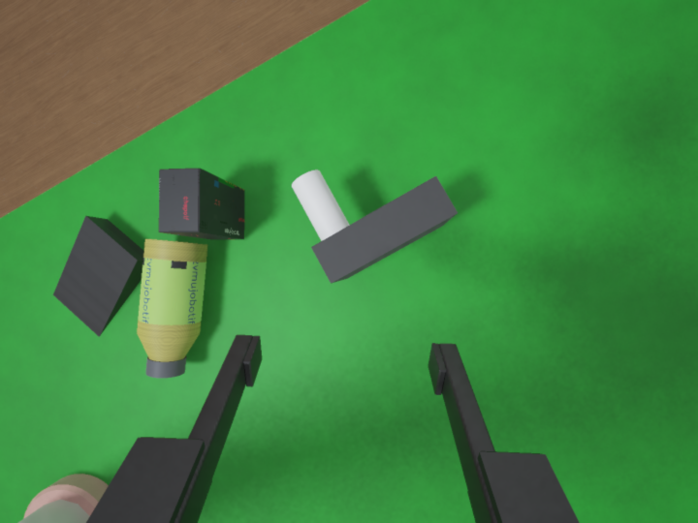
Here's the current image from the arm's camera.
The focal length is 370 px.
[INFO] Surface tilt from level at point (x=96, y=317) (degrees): 15
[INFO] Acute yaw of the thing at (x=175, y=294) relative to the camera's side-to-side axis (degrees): 85
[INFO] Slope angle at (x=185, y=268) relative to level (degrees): 51
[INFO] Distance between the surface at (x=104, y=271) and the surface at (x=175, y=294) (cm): 9.2
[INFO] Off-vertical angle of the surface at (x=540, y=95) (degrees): 90
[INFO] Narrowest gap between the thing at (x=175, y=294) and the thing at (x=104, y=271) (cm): 1.1
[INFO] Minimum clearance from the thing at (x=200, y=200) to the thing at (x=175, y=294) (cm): 0.5
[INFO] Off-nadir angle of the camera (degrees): 7
